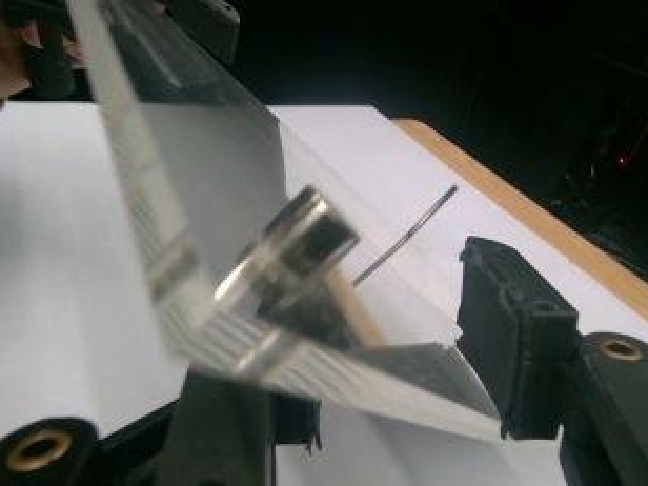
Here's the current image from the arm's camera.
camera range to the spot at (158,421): 66 millimeters
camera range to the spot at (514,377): 74 millimeters
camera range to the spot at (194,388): 63 millimeters
